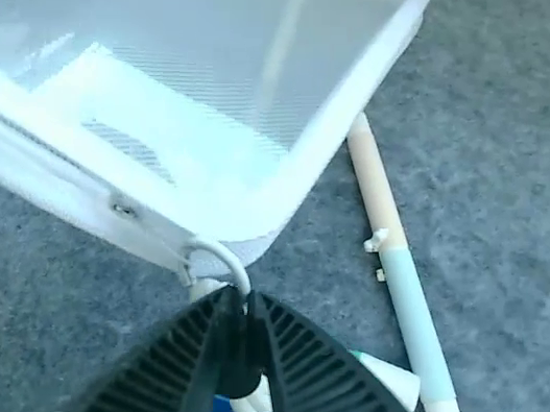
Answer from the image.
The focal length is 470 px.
**Question:** What's the camera's distance to the spot at pixel [372, 288]?
**Answer:** 19 cm

**Question:** If I'm looking through this camera, how far away is the spot at pixel [459, 258]?
**Answer:** 19 cm

**Question:** Which is nearer in depth, the spot at pixel [484, 348] or the spot at pixel [469, 106]?
**Answer:** the spot at pixel [484, 348]

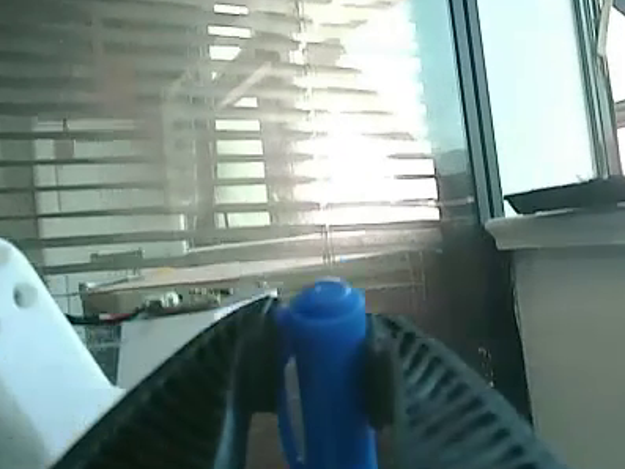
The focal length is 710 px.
**Question:** What's the camera's distance to the spot at pixel [65, 54]?
**Answer:** 60 cm

**Question:** If I'm looking through this camera, how far away is the spot at pixel [331, 347]?
**Answer:** 12 cm

**Question:** Which is nearer in depth, the spot at pixel [496, 14] or the spot at pixel [170, 397]?
**Answer:** the spot at pixel [170, 397]

